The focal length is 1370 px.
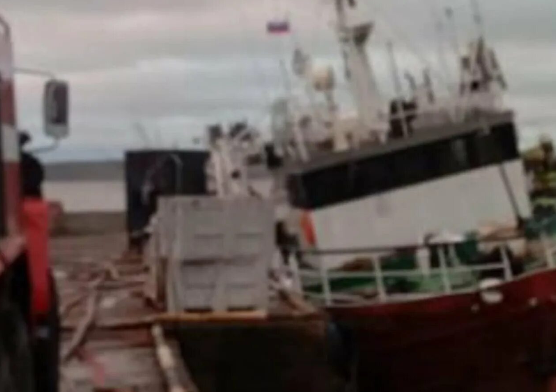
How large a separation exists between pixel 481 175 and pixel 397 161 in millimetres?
1434

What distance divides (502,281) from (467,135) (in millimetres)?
3959

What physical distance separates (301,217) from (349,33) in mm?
4140

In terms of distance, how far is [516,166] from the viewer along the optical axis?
2255 cm

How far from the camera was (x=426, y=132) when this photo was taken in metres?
21.9

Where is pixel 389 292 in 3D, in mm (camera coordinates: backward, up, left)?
(-20484, -1444, -1675)

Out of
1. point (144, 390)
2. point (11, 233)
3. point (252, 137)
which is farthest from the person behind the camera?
point (252, 137)

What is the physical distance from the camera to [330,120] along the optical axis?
2324cm

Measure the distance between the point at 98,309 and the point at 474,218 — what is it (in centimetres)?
675

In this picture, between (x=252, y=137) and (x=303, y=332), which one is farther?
(x=252, y=137)

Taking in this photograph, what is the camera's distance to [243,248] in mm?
16434

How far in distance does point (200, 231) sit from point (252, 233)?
620mm

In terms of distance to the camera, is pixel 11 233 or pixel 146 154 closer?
pixel 11 233

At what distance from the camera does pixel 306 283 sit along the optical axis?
21.4 metres

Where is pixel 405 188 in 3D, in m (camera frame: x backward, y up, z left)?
(-22.01, 0.13, -2.05)

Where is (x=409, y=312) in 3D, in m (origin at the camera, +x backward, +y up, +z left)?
(-19.41, -1.65, -1.86)

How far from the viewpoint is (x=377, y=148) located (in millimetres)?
21901

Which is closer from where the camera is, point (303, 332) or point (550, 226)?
point (303, 332)

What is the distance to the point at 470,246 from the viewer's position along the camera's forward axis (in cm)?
2000

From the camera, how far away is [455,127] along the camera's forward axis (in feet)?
71.9

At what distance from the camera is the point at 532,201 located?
2499 centimetres

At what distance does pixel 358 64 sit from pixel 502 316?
23.5ft

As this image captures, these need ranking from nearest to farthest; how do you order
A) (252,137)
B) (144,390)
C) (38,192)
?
(38,192) → (144,390) → (252,137)
